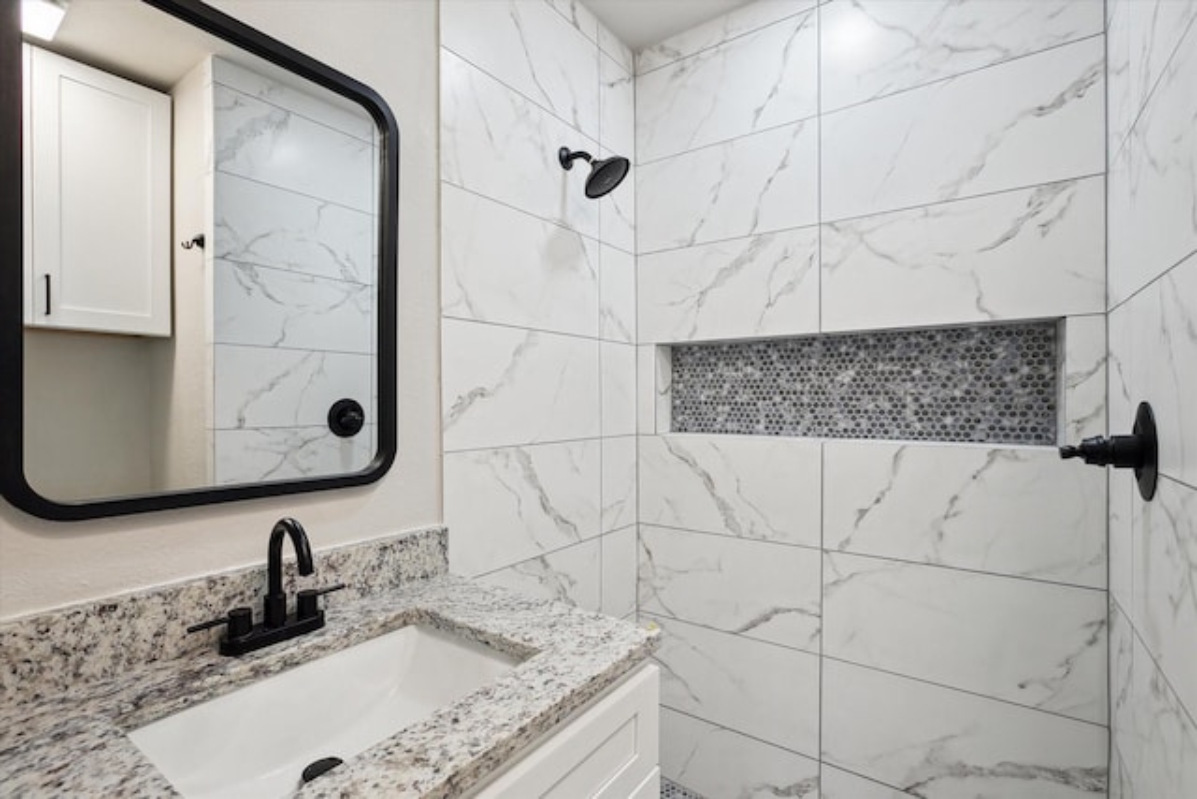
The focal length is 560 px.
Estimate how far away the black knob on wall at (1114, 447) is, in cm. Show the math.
Edges: (1143, 400), (1143, 500)
Physical size ≈ 15.8 cm
Apparent size = 500 − 400 = 100 px
Depth = focal length × physical size / apparent size = 560 × 15.8 / 100 = 88.5 cm
